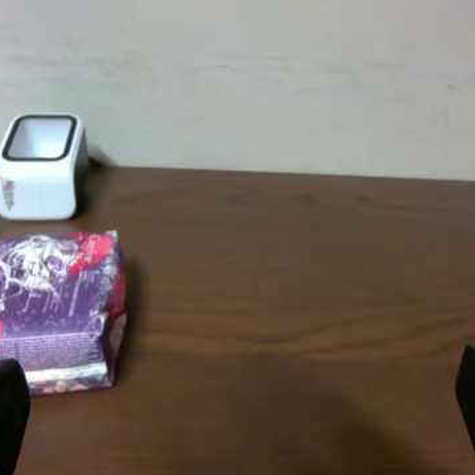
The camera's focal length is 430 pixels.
Operator: What's the remaining forward stroke to the purple box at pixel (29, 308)?
Robot: 153 millimeters.
Operator: The purple box sideways from the fingers: how far?
Robot: 129 millimeters left.
